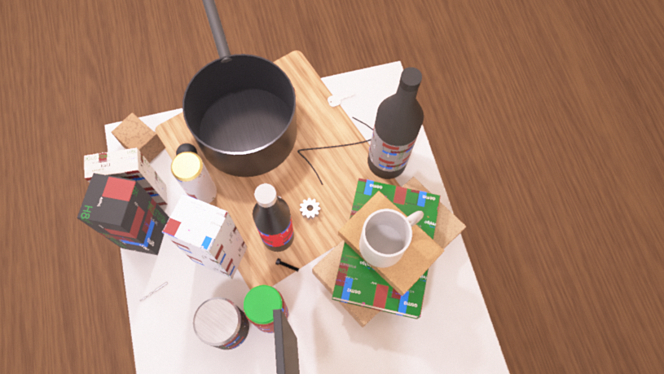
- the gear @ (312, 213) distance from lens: 974 mm
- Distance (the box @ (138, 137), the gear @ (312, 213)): 346 mm
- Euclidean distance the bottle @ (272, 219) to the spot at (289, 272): 174 mm
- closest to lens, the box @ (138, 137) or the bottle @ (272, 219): the bottle
